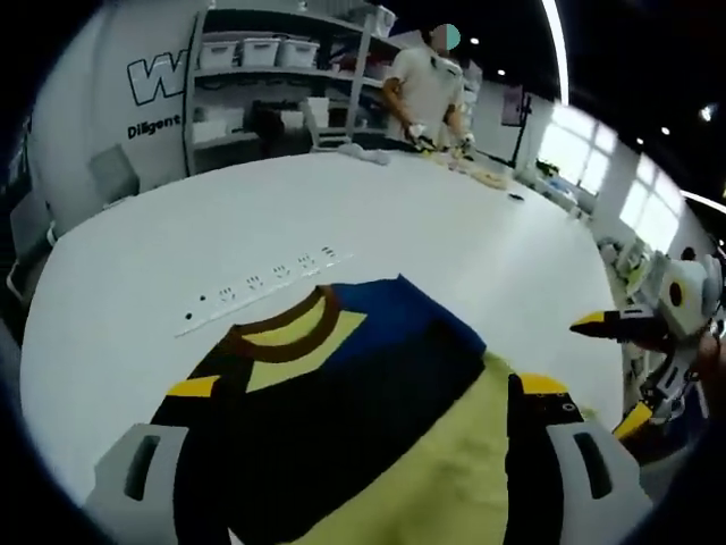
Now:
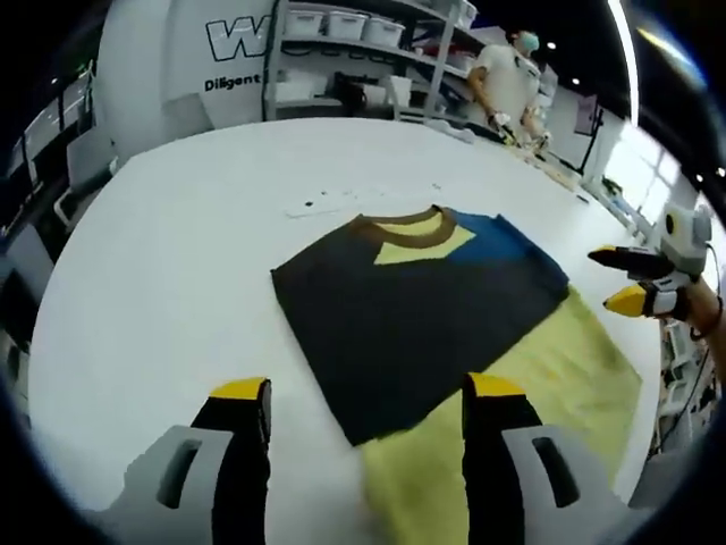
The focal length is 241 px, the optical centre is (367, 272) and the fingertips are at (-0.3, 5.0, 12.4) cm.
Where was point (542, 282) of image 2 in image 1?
[450, 360]
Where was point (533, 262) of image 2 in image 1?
[440, 335]
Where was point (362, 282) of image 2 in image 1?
[236, 417]
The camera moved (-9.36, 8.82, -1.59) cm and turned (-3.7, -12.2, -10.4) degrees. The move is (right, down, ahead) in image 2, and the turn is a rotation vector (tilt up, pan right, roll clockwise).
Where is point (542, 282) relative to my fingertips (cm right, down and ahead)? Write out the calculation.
Match in image 1: (450, 360)
Lens distortion: too large to triangulate
Depth ≈ 23.8 cm
Right of the camera ≈ 21.4 cm
Down from the camera ≈ 1.2 cm
From the fingertips = (right, down, depth) − fingertips = (21.4, 1.2, 23.8) − (-0.3, 5.0, 12.4) = (21.7, -3.8, 11.4) cm
Between the fingers? no
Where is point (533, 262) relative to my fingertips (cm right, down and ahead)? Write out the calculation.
Match in image 1: (440, 335)
Lens distortion: too large to triangulate
Depth ≈ 26.3 cm
Right of the camera ≈ 21.9 cm
Down from the camera ≈ -1.2 cm
From the fingertips = (right, down, depth) − fingertips = (21.9, -1.2, 26.3) − (-0.3, 5.0, 12.4) = (22.2, -6.2, 13.9) cm
Between the fingers? no
